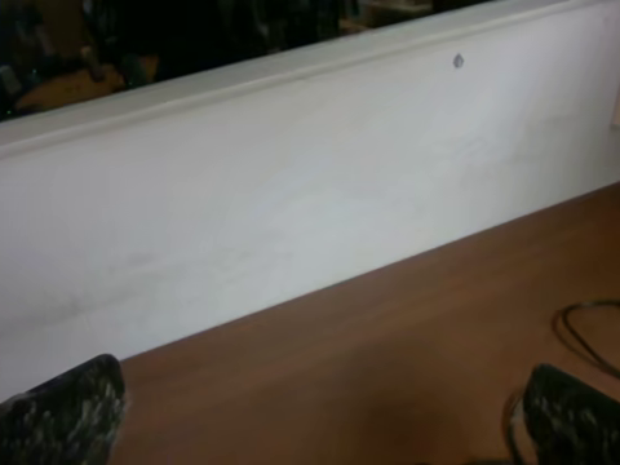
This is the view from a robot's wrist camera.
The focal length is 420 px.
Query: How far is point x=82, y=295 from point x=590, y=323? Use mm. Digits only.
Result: 745
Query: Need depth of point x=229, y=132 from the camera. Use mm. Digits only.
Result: 571
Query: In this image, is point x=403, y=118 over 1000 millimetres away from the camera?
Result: No
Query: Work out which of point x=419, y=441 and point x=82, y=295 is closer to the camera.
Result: point x=419, y=441
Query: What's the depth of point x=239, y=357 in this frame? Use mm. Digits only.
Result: 664
